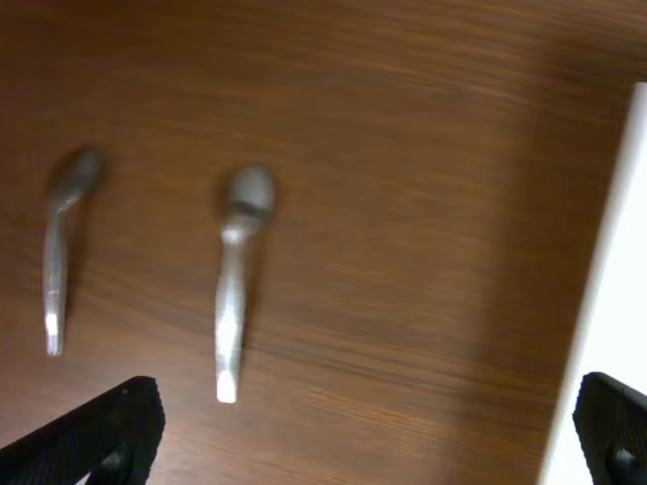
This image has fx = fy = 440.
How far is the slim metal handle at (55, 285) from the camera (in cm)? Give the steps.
Real size ~ 9.0 cm
Edges: (55, 210), (55, 354)
Apparent size = 354 - 210 = 144 px
Depth = focal length * real size / apparent size = 440 * 9.0 / 144 = 27.5 cm
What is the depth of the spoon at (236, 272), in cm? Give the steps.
Real size ~ 12.4 cm
Edges: (217, 373), (257, 165)
Apparent size = sqrt((257 - 217)**2 + (373 - 165)**2) = 212 px
Depth = focal length * real size / apparent size = 440 * 12.4 / 212 = 25.7 cm
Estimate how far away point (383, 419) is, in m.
0.247
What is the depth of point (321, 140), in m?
0.245
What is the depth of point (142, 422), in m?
0.088
